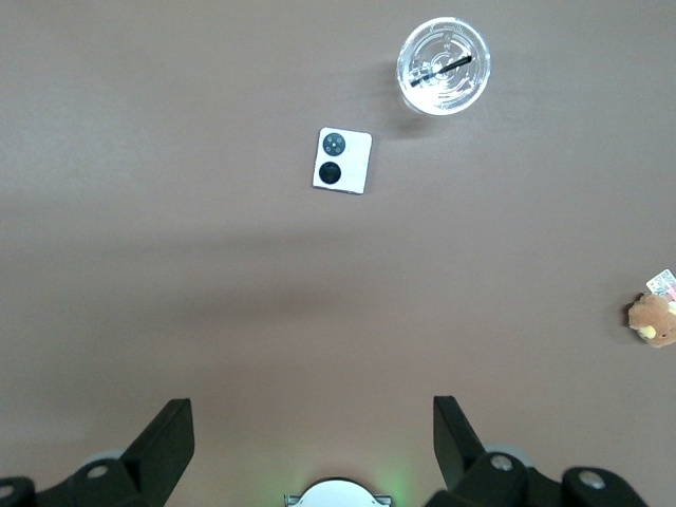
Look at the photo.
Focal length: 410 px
* **the point at [418, 261] observed depth (mm):** 614
* **closest to lens, the point at [559, 164] or the point at [250, 473]:** point at [559, 164]
* **the point at [613, 153] camera depth (mm):** 565
* **the point at [613, 153] → the point at [250, 473] length (mm):** 767
